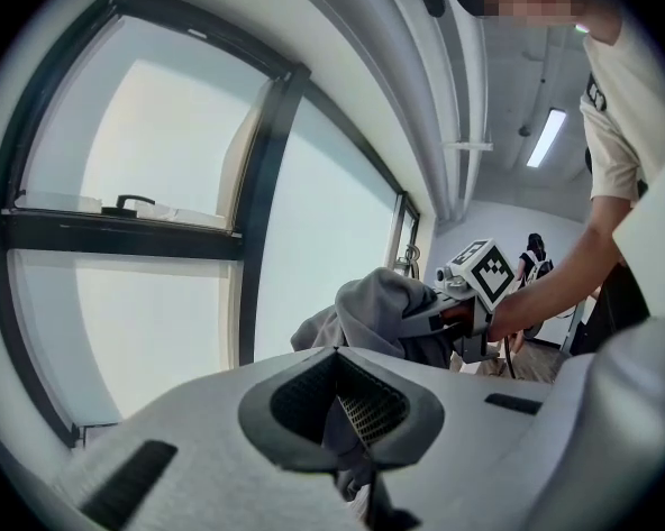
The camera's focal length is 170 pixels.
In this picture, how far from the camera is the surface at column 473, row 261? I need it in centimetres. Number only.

16.7

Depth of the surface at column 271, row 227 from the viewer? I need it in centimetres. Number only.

75.8

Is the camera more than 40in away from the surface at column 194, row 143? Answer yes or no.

no

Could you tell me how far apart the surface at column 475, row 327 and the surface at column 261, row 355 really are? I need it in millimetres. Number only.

994

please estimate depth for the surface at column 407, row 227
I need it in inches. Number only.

92.9

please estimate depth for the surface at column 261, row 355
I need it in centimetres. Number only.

85.1

